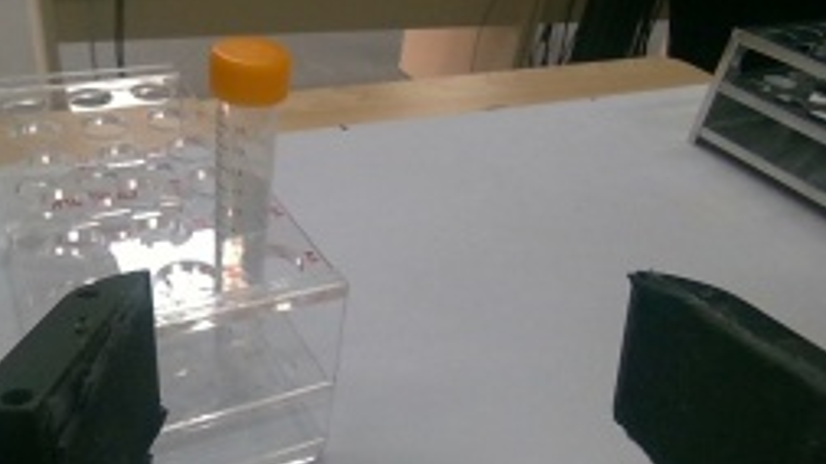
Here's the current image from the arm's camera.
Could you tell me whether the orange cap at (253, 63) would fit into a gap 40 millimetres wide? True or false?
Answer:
true
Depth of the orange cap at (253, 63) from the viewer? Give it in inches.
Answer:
6.9 inches
